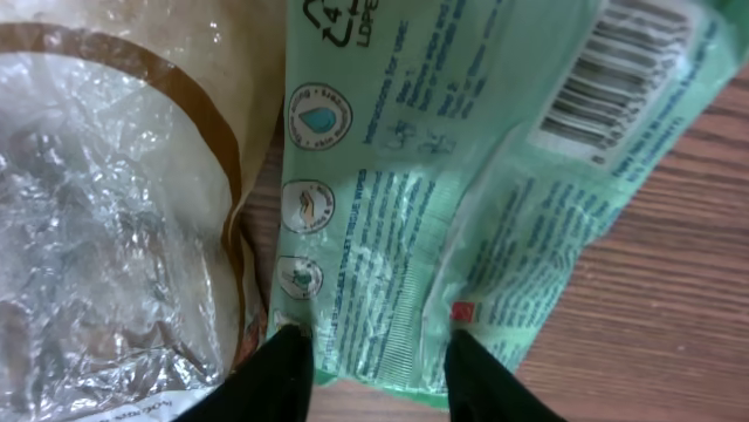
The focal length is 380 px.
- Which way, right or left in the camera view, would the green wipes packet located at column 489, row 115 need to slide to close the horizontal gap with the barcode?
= right
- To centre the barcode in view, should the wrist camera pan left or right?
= right
